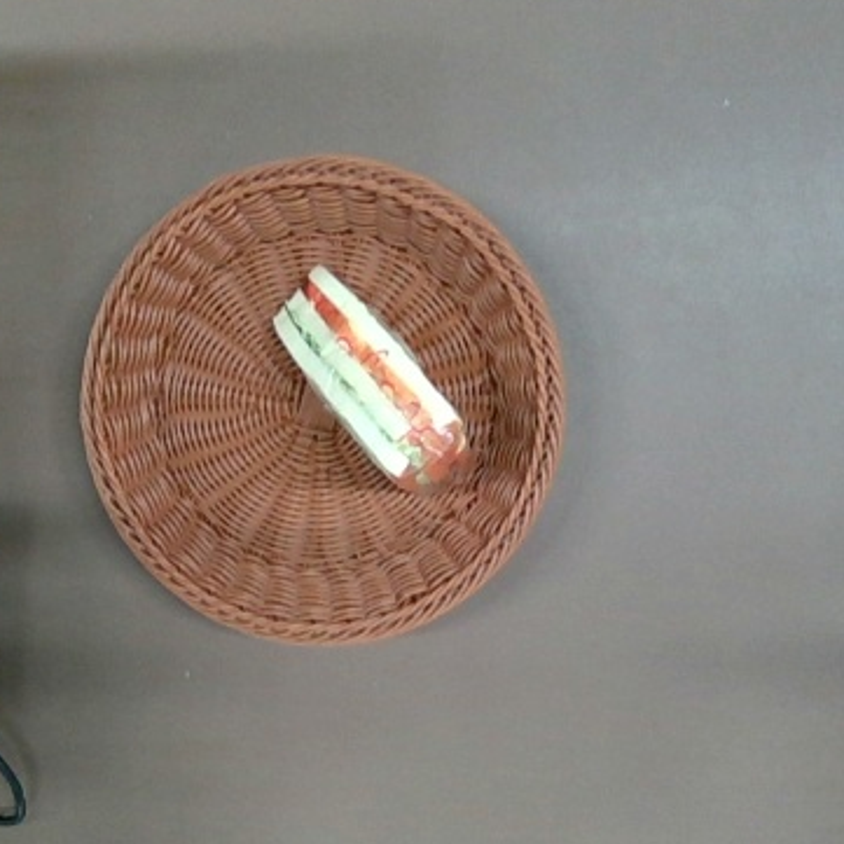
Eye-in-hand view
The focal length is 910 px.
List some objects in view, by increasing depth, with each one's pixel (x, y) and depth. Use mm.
- wrapped sandwich: [347, 354], 511 mm
- round wicker basket: [211, 457], 603 mm

